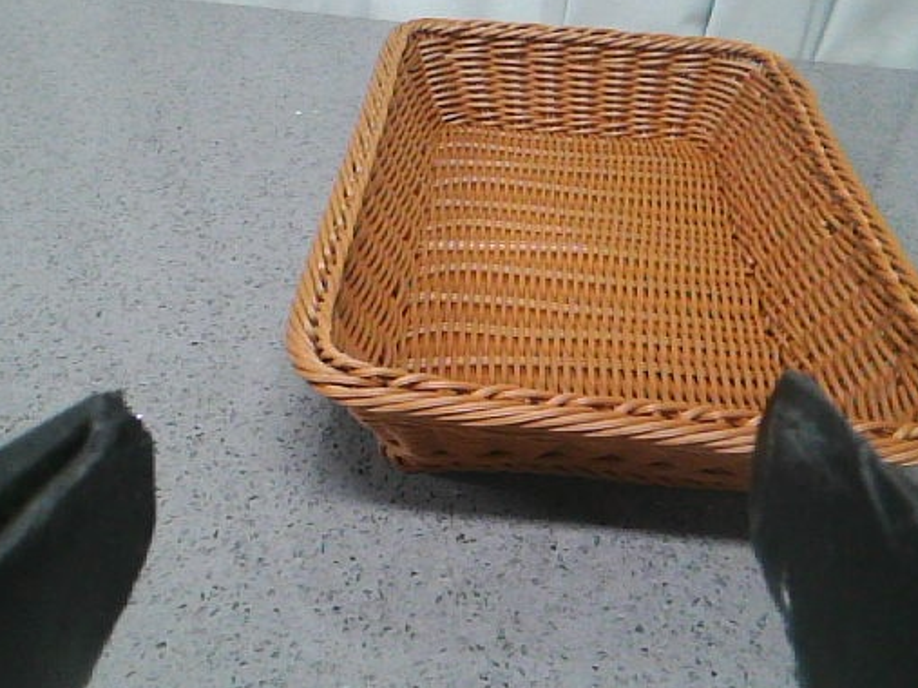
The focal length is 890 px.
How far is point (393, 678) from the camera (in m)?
0.27
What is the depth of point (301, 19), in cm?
70.6
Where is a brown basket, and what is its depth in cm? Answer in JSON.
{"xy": [587, 238], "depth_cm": 46.4}
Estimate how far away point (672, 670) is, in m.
0.28
